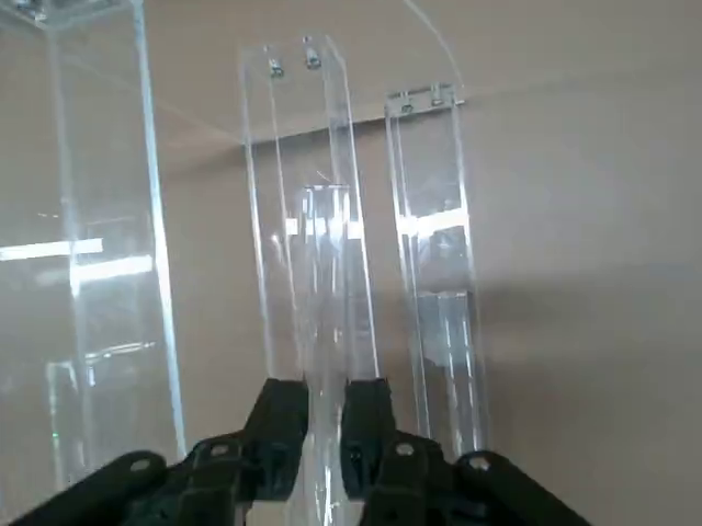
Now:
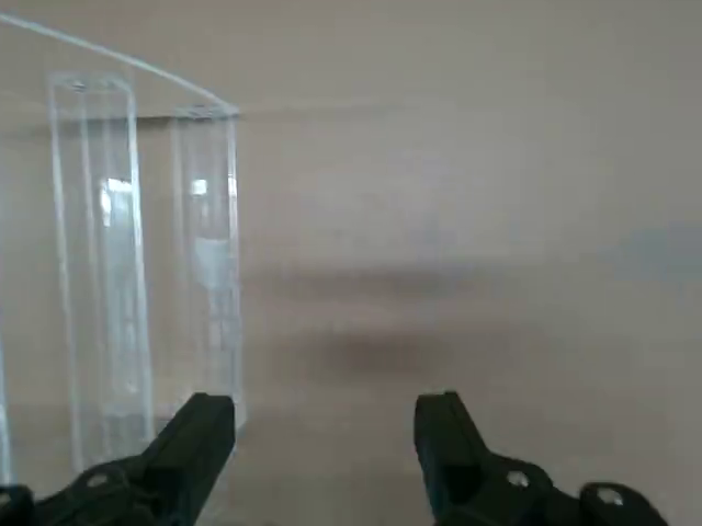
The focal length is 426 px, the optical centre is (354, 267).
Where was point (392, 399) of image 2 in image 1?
out of view
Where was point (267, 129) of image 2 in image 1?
[514, 118]
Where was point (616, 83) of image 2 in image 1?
out of view
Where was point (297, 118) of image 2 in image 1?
[564, 93]
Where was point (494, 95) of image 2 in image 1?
out of view
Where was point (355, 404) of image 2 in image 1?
out of view
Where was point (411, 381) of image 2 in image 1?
out of view
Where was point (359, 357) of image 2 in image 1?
out of view
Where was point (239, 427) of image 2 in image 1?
out of view
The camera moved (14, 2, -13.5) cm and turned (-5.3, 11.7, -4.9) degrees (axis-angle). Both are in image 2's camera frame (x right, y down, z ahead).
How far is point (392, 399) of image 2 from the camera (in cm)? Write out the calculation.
Match in image 1: out of view, so can't triangulate
Depth: about 42.6 cm
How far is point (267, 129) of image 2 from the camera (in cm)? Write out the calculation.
Match in image 1: (514, 118)
Lens distortion: small
Corrected for the turn = (514, 118) rotated by (5.3, -11.7, 4.9) degrees = (438, 93)
Shift in x = 438 - 267 = 171 px
Pixels from centre = 438 - 354 = 84 px
Depth = (focal length * move right - pixels from centre * move ahead) / shift = (426 * 14 - 84 * (-13.5)) / 171 = (5964 - (-1134)) / 171 = 7098 / 171 = 41.5 cm
